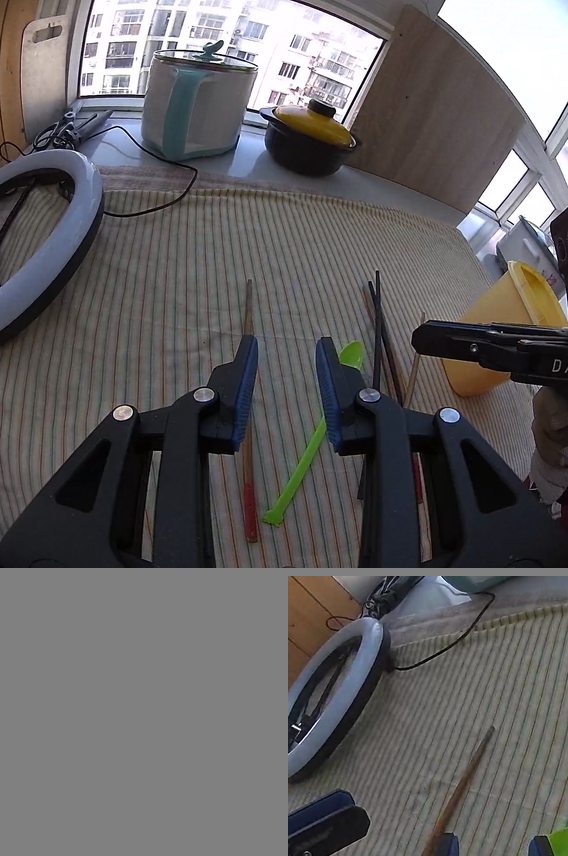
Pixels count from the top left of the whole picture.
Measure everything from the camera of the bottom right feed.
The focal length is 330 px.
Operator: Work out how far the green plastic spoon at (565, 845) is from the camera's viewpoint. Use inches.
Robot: 6.8in or so.
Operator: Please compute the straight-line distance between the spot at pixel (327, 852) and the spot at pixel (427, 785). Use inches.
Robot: I get 5.1in.
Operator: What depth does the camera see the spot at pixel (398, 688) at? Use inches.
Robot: About 14.8in from the camera.
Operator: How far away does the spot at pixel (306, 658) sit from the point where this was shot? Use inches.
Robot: Estimated at 21.6in.
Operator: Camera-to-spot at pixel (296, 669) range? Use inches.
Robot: I'd say 21.1in.
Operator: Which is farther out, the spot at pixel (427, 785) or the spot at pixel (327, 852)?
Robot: The spot at pixel (427, 785) sits farther back.
